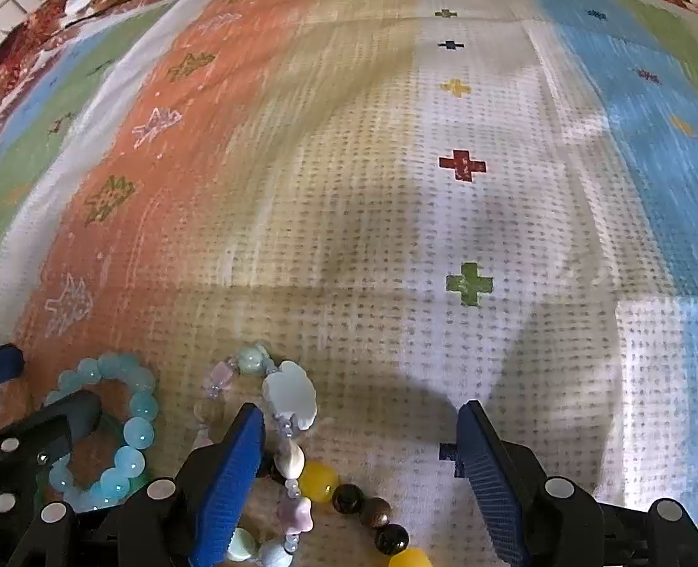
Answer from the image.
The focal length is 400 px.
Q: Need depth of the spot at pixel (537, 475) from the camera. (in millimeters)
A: Maybe 71 millimeters.
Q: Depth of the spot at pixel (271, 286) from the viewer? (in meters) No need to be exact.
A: Looks like 0.15 meters.
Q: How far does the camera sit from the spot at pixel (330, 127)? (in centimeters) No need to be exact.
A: Roughly 18 centimeters.
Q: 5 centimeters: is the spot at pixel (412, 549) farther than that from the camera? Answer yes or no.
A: yes
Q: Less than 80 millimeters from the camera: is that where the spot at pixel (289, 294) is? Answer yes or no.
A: no
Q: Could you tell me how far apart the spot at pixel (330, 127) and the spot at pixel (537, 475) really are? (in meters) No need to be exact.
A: roughly 0.17 meters
